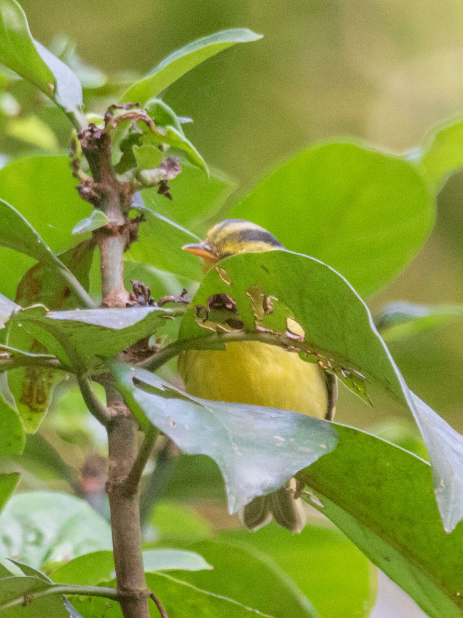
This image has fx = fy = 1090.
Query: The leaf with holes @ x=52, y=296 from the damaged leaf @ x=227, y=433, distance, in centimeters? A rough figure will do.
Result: Roughly 11 centimeters.
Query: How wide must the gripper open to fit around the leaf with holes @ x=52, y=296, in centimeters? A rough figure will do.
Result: Roughly 2 centimeters.
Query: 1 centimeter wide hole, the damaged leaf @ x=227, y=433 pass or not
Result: Nope.
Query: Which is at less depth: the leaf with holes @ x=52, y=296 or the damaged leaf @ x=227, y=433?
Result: The damaged leaf.
